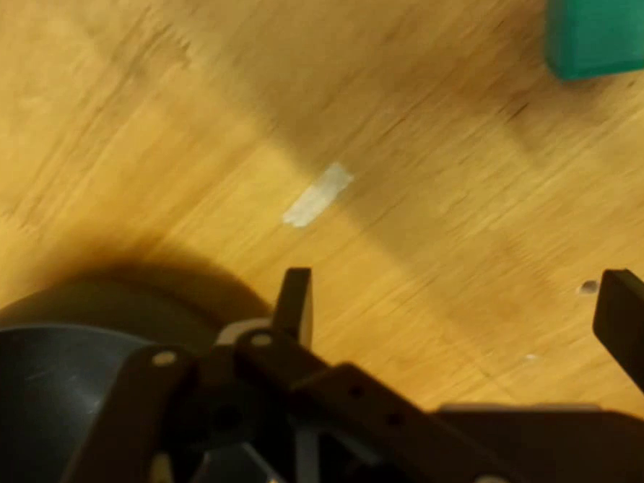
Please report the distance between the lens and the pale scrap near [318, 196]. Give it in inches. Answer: ~10.2 in
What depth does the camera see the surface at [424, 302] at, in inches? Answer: ~11.5 in
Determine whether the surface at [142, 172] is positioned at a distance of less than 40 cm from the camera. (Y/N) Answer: Y
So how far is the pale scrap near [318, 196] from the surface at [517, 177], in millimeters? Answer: ~96 mm
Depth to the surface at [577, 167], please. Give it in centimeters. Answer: ~24.3 cm
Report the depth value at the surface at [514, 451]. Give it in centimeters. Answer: ~8.3 cm
